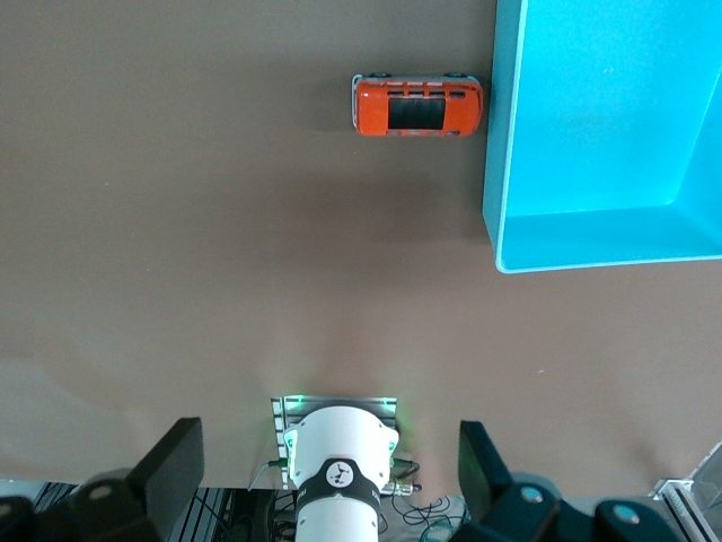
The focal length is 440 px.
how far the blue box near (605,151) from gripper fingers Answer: The blue box near (605,151) lies roughly 17.4 in from the fingertips.
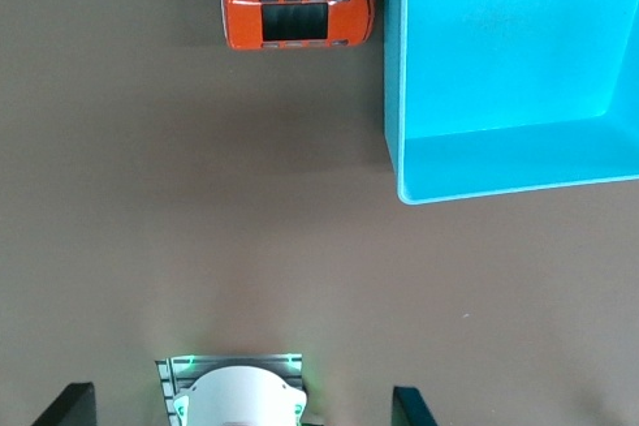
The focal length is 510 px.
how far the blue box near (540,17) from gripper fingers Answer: The blue box near (540,17) lies roughly 16.9 in from the fingertips.
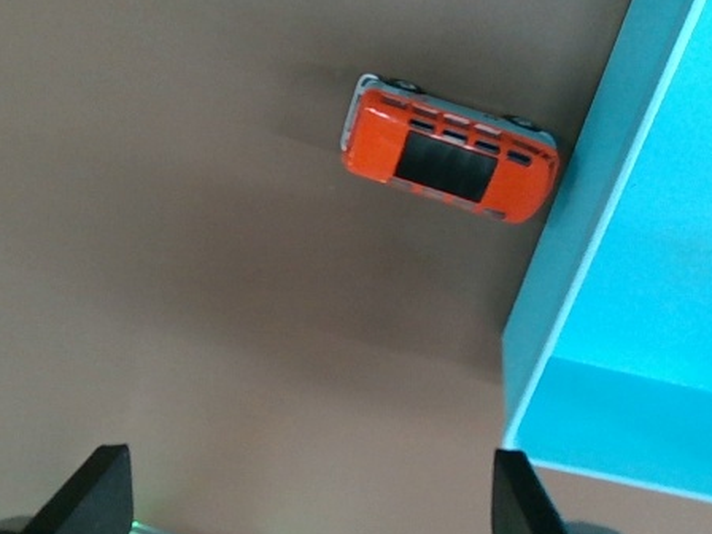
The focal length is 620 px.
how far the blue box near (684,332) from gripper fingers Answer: The blue box near (684,332) lies roughly 13.6 in from the fingertips.
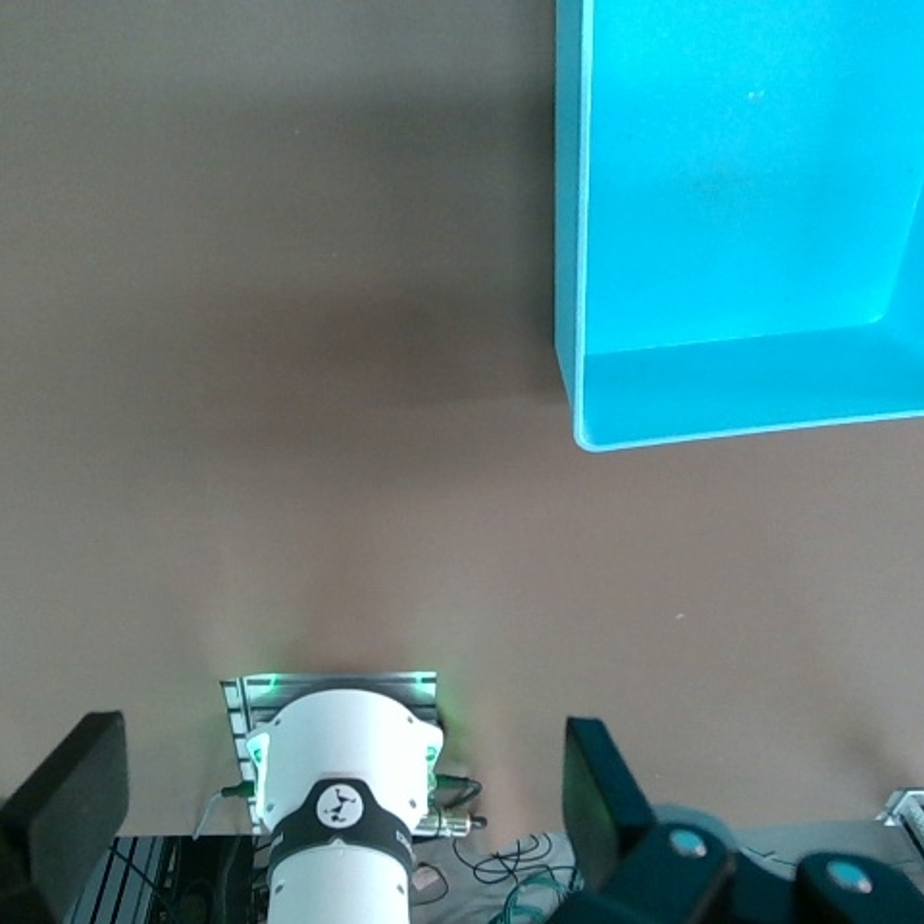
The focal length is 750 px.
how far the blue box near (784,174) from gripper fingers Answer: The blue box near (784,174) lies roughly 16.9 in from the fingertips.
